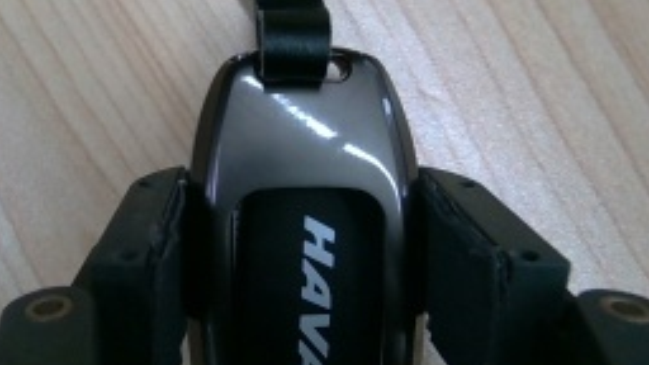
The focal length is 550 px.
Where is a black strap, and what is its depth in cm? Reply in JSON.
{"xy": [290, 11], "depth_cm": 7.9}
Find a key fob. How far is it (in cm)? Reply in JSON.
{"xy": [302, 290], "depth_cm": 8.2}
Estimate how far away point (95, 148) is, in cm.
11.1
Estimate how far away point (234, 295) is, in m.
0.08
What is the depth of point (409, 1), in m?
0.11
